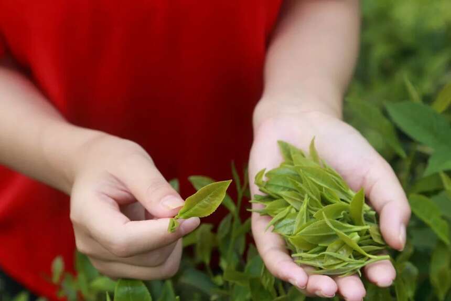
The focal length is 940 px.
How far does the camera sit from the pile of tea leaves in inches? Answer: 20.5
